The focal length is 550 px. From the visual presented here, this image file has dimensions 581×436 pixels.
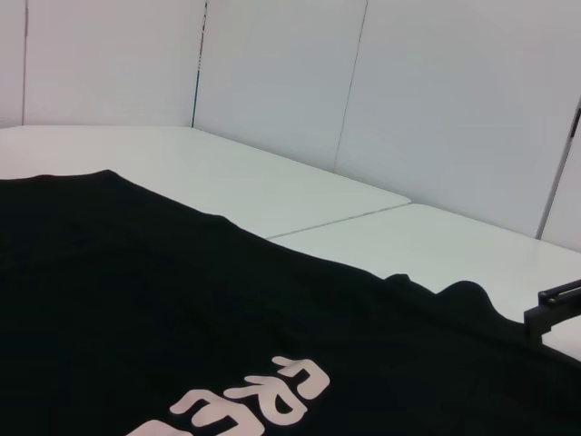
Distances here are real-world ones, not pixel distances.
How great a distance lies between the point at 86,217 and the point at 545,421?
0.45 m

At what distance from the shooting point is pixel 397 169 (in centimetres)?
94.5

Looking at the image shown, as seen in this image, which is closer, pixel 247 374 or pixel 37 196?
pixel 247 374

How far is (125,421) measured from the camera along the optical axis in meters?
0.30

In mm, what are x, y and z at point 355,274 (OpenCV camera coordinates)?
(68, 51, 527)

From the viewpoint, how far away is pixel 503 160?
840 mm

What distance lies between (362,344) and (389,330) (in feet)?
0.10

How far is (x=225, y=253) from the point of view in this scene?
542 mm

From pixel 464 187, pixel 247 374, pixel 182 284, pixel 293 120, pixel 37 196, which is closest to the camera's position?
pixel 247 374

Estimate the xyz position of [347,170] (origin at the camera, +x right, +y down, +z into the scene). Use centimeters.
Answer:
(11.4, -9.3, 100.3)

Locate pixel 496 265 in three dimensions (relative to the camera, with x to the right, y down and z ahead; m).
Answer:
(0.255, 0.053, 0.672)

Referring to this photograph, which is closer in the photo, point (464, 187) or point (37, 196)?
point (37, 196)

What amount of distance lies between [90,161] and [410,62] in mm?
524

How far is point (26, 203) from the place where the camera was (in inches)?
22.99

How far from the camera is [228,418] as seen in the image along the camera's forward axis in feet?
1.04

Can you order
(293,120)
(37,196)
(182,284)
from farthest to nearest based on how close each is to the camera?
(293,120) → (37,196) → (182,284)

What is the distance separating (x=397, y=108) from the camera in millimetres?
928

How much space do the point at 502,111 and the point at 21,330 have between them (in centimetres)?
71.9

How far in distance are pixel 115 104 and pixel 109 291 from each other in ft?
2.32

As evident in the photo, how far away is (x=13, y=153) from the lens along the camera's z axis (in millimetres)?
775

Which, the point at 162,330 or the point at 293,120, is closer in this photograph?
the point at 162,330

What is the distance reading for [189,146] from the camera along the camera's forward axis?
1.01 meters

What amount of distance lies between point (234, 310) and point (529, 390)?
22.3 cm
